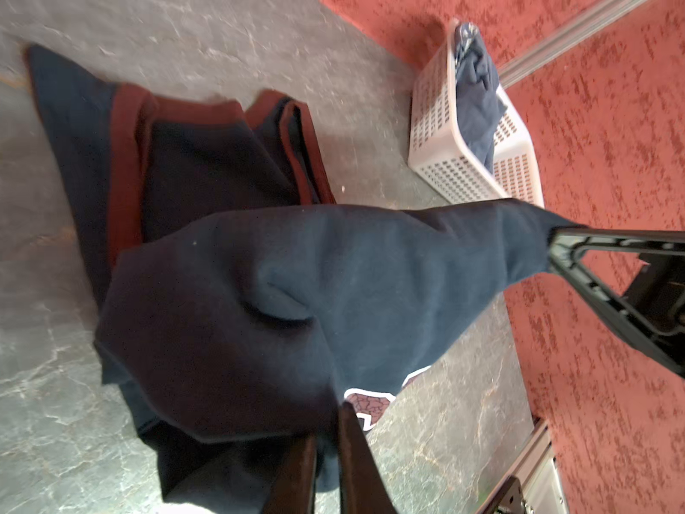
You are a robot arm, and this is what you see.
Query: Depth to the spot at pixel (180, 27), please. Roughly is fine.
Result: 27 centimetres
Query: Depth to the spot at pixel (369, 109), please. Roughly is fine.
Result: 46 centimetres
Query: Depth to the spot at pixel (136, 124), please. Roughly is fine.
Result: 22 centimetres
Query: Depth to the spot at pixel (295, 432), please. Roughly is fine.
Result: 8 centimetres
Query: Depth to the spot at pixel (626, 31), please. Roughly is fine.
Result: 57 centimetres
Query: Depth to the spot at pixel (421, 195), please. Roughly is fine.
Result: 51 centimetres
